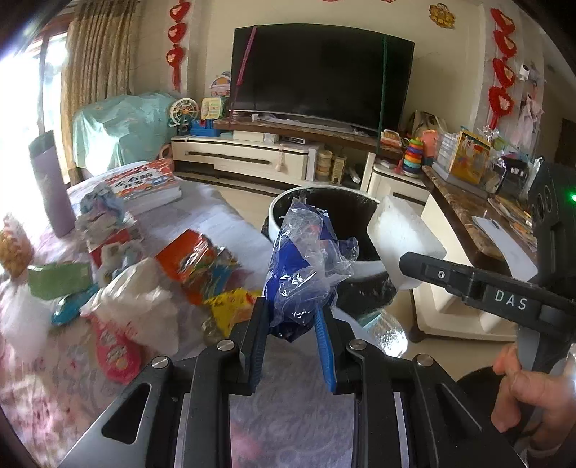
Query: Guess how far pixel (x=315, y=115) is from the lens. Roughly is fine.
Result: 125 cm
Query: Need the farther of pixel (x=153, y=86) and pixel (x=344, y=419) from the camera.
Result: pixel (x=153, y=86)
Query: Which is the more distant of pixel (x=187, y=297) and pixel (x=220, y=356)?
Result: pixel (x=187, y=297)
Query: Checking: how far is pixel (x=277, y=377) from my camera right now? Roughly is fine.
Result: 14 cm
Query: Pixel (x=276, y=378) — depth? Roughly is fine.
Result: 14 cm
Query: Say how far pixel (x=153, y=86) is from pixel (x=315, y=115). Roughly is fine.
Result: 157 cm
